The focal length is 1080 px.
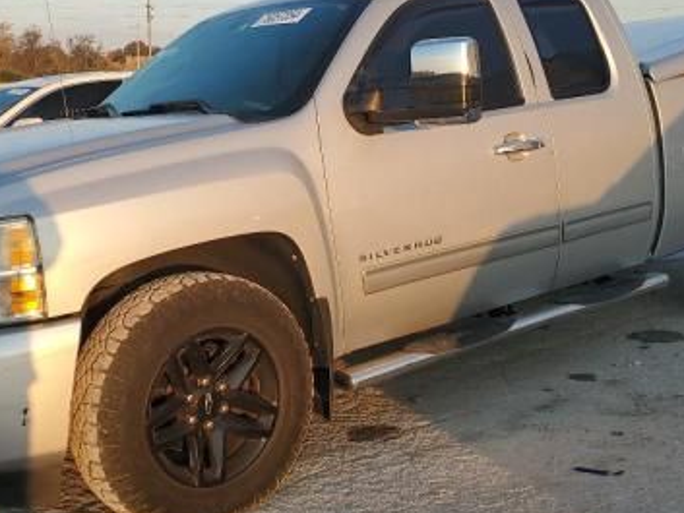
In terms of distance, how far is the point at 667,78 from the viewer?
5504mm

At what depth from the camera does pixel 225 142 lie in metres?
3.80

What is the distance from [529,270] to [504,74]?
0.88 meters

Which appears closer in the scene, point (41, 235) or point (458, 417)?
point (41, 235)

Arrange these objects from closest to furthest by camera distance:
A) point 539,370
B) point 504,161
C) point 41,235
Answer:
point 41,235 < point 504,161 < point 539,370

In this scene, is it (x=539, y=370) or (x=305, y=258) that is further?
(x=539, y=370)

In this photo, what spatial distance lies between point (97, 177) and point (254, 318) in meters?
0.72

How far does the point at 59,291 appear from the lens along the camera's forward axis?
3272 millimetres

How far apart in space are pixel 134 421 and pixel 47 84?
311 inches

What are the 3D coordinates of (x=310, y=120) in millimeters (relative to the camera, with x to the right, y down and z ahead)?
(-116, -505, 4001)

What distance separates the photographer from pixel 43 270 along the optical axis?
10.6 feet

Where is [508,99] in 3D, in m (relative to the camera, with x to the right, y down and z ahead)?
(0.73, -0.69, 4.74)

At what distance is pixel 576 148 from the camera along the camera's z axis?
4.93 metres

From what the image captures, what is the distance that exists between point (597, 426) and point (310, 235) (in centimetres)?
161

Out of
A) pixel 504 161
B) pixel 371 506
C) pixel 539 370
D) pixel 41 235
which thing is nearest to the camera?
pixel 41 235

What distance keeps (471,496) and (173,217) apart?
1480 mm

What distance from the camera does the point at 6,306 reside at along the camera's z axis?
3235 millimetres

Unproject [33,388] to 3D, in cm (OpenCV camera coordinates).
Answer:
(-93, 40, 324)

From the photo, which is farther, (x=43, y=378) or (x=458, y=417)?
(x=458, y=417)

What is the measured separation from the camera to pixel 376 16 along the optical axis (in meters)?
4.39

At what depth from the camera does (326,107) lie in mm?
4063

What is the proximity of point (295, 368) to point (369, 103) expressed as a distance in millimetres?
1078

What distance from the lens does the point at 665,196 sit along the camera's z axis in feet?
18.0
